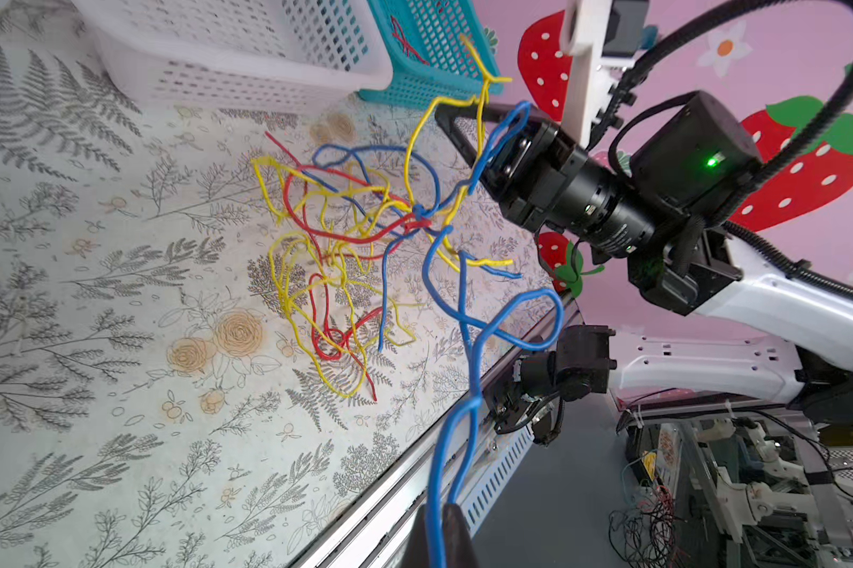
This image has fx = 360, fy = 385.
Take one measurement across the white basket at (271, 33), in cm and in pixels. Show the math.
True size ≈ 24.1 cm
Edge pixels: (97, 47), (384, 47)
Apparent size = 384 - 97 = 287 px
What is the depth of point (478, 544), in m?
0.44
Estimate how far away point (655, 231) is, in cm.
30.9
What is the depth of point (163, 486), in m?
0.26
